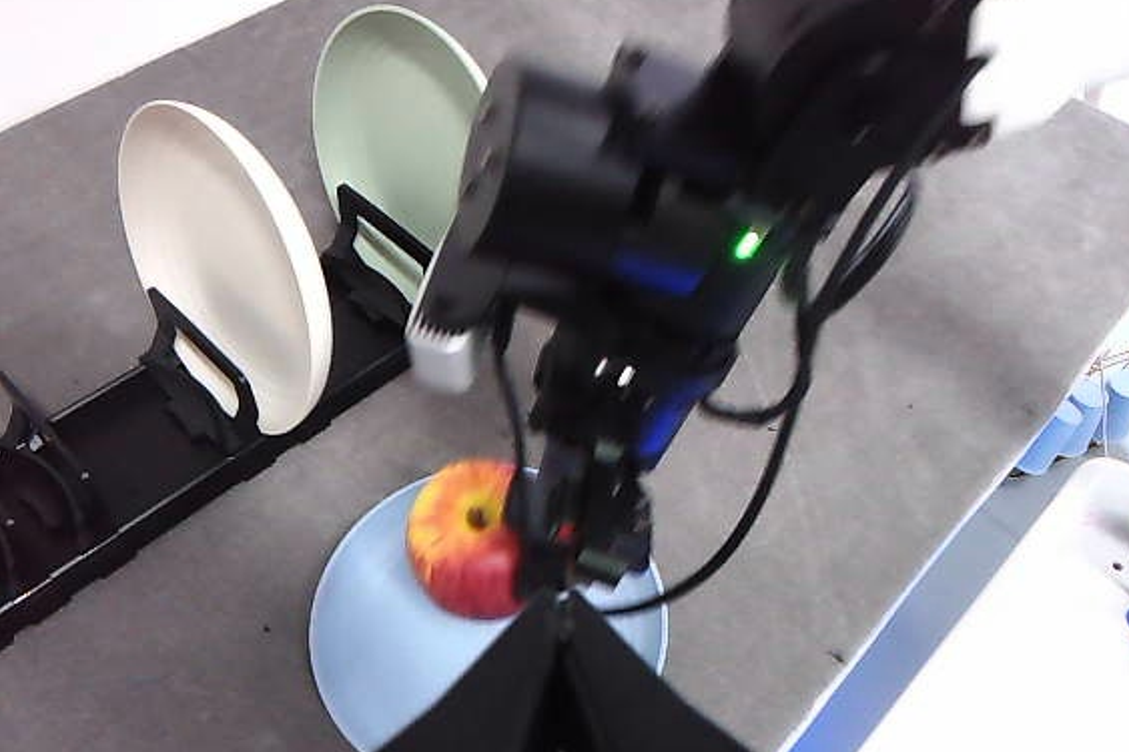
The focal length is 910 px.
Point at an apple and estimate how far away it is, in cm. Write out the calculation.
Position in the image: (468, 540)
Edges: (459, 462), (464, 616)
Apparent size = √((464 - 459)² + (616 - 462)²) = 154 px
Actual size ≈ 9.0 cm
Depth = focal length × actual size / apparent size = 910 × 9.0 / 154 = 53.2 cm
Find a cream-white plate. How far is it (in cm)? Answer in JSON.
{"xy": [225, 255], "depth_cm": 56.9}
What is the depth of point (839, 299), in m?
0.381
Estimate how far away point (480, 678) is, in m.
0.101
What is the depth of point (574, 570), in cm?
38.9
